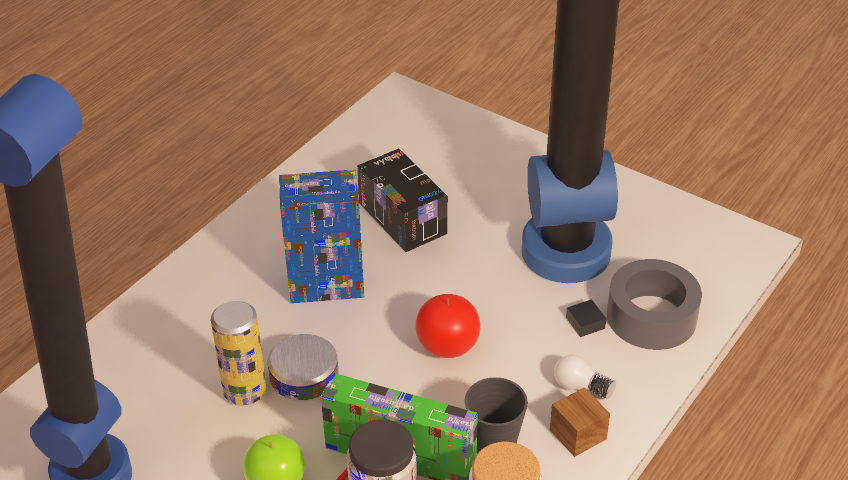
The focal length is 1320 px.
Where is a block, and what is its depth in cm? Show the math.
Pixel: (586, 318)
Edge pixels: (570, 323), (601, 313)
Apparent size = √((601 − 570)² + (323 − 313)²) = 33 px
Real size ≈ 4.2 cm
Distance = focal length × real size ÷ apparent size = 1320 × 4.2 ÷ 33 = 168.0 cm
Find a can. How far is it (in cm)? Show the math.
Pixel: (239, 352)
Edge pixels: (217, 356), (261, 350)
Apparent size = √((261 − 217)² + (356 − 350)²) = 44 px
Real size ≈ 5.1 cm
Distance = focal length × real size ÷ apparent size = 1320 × 5.1 ÷ 44 = 153.0 cm
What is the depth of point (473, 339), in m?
1.620
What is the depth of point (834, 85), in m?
3.124
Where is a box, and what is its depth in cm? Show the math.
Pixel: (403, 199)
Edge pixels: (367, 161), (438, 237)
Apparent size = √((438 − 367)² + (237 − 161)²) = 104 px
Real size ≈ 14.4 cm
Distance = focal length × real size ÷ apparent size = 1320 × 14.4 ÷ 104 = 182.8 cm
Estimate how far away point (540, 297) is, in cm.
172.8
